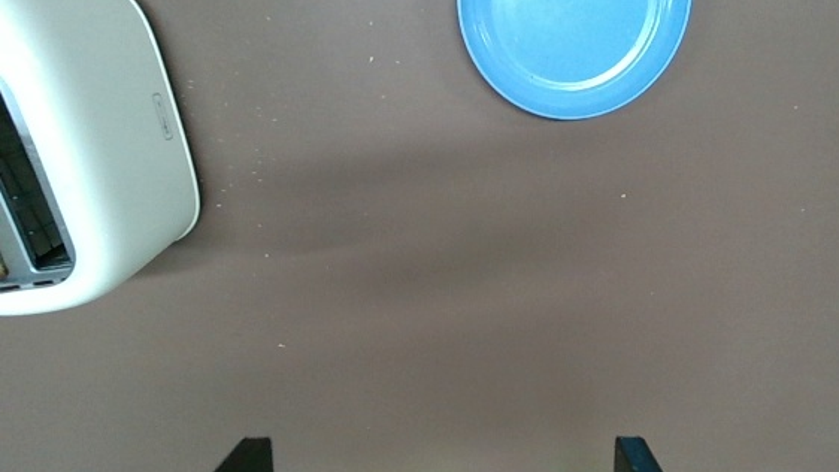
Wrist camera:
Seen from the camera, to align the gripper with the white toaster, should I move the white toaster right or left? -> Right
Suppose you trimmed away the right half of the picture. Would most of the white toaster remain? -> Yes
